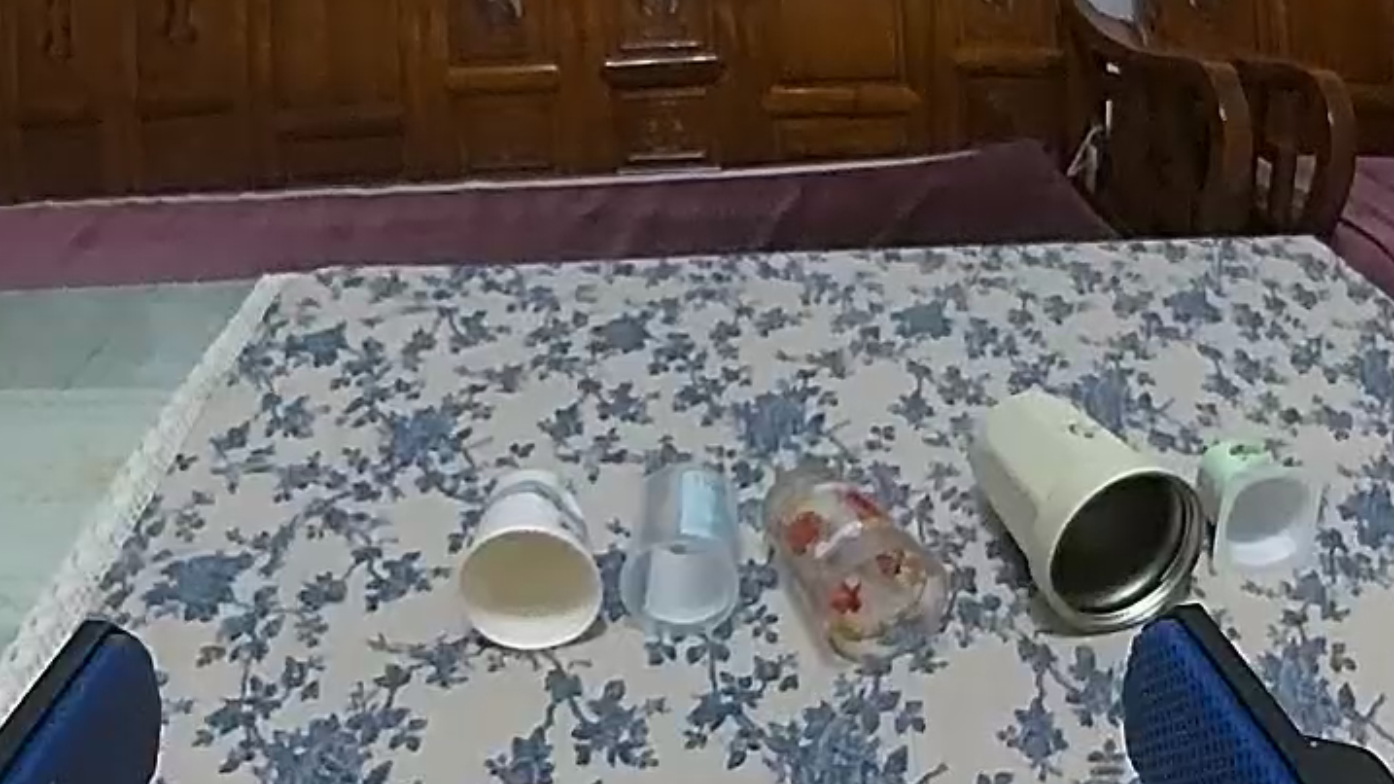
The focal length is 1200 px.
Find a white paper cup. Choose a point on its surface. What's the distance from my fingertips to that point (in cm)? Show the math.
Where the fingertips would meet: pixel (638, 598), depth ≈ 13.1 cm
White paper cup: pixel (529, 576), depth ≈ 57.5 cm
Forward = object depth − fingertip depth = 57.5 − 13.1 = 44.4 cm
Right of the fingertips ≈ -5.4 cm
Down from the fingertips ≈ 10.8 cm
Distance = √(forward² + right² + down²) = √(44.4² + (-5.4)² + 10.8²) = 46.0 cm
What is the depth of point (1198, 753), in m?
0.095
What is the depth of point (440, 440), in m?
0.776
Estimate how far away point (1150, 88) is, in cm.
127.1
